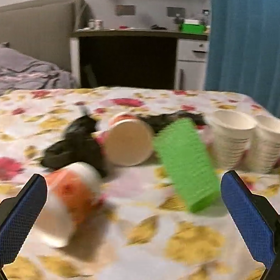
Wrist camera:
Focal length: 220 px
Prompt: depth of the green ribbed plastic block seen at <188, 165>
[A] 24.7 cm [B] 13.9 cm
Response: [A]

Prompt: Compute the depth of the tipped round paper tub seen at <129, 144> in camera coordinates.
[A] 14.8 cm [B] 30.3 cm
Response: [B]

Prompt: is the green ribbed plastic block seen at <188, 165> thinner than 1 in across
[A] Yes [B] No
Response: [B]

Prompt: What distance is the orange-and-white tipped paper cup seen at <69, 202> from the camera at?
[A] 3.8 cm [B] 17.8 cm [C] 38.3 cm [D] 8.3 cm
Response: [B]

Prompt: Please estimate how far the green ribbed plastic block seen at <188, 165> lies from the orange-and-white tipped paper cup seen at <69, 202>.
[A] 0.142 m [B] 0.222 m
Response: [A]

